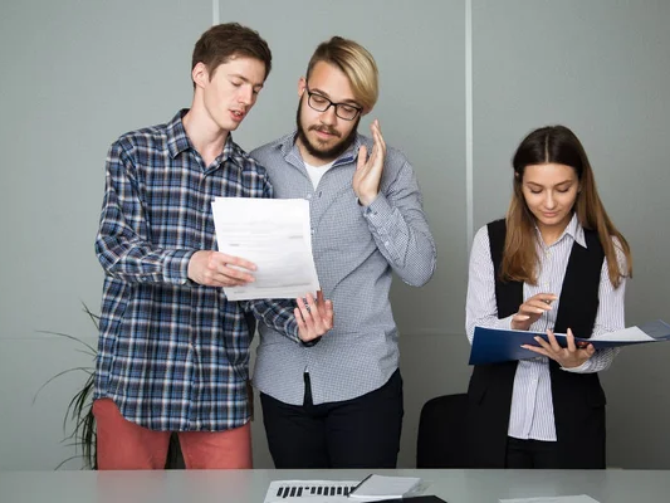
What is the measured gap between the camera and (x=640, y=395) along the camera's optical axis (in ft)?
13.7

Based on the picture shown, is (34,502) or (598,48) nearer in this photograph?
(34,502)

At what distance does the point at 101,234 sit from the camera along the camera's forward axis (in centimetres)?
232

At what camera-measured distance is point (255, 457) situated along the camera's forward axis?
13.8 ft

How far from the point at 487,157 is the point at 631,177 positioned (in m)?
0.71

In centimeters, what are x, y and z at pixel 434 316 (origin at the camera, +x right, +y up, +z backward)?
(48, -31, -421)

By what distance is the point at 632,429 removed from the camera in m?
4.18

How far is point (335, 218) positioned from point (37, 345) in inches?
88.9

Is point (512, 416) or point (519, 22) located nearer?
point (512, 416)

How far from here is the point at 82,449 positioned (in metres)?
4.01

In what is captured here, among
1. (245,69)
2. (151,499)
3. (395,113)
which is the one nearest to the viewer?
(151,499)

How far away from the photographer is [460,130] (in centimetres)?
419

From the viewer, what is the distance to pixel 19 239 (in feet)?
13.9

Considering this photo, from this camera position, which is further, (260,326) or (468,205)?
(468,205)

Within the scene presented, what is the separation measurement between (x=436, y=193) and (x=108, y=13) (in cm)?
179

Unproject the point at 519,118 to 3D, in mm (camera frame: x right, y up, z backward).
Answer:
(885, 635, -4175)

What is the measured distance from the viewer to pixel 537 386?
98.5 inches

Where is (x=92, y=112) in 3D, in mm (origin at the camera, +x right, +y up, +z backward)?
(-1163, 666, -4209)

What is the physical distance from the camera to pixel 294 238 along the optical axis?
219cm

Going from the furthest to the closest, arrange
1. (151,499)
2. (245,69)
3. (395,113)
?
(395,113) → (245,69) → (151,499)

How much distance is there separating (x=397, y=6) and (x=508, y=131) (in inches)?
31.3

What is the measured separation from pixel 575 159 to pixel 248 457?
1275 mm

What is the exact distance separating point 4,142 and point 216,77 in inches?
85.6
